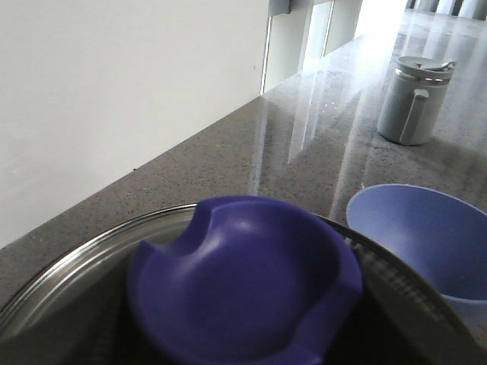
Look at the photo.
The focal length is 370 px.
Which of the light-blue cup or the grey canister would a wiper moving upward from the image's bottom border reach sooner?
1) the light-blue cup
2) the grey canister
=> 1
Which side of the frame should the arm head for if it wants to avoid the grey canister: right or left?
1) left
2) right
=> 1
